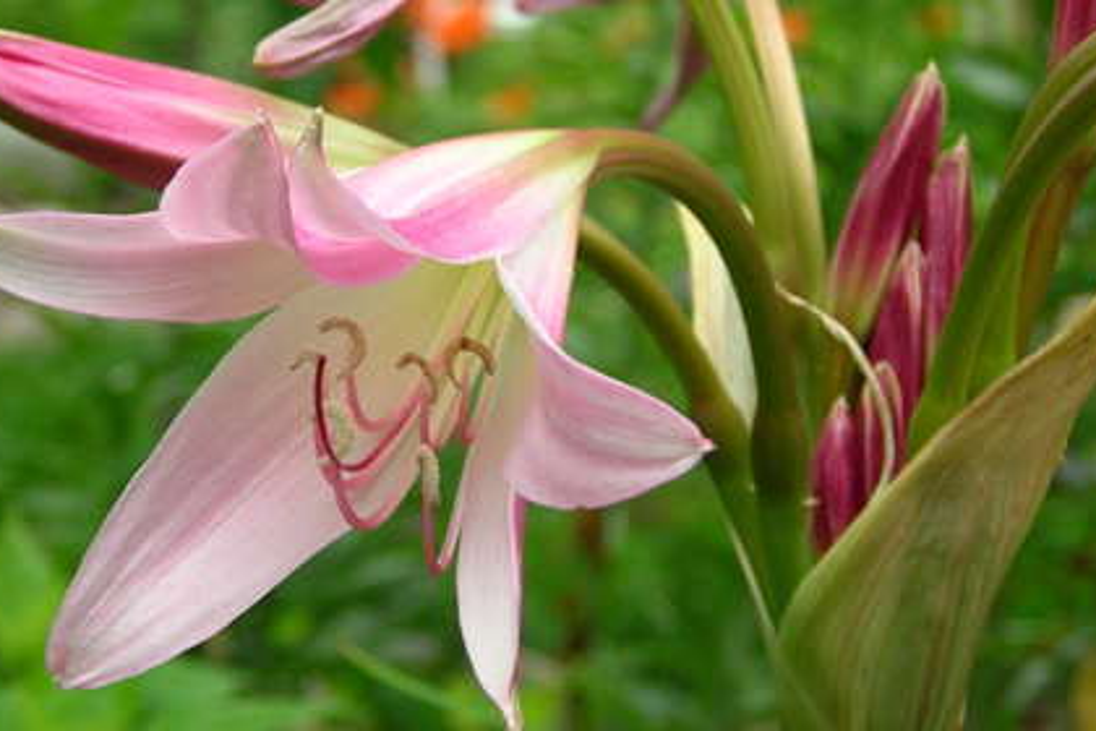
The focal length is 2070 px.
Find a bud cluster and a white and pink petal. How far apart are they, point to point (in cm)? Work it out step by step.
Bud cluster: at (891, 298), depth ~ 44.6 cm
White and pink petal: at (121, 264), depth ~ 41.5 cm
Offset in the image plane ~ 16.2 cm
Depth offset = 44.6 - 41.5 = 3.1 cm
Distance = sqrt(offset in the image plane**2 + depth offset**2) = sqrt(16.2**2 + 3.1**2) = 16.5 cm
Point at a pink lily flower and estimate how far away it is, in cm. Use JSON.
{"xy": [121, 105], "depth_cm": 40.2}
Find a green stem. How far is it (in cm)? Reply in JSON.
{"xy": [763, 340], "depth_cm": 44.0}
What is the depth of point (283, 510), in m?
0.431
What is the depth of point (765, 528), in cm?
45.4
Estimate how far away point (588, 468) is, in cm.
38.8
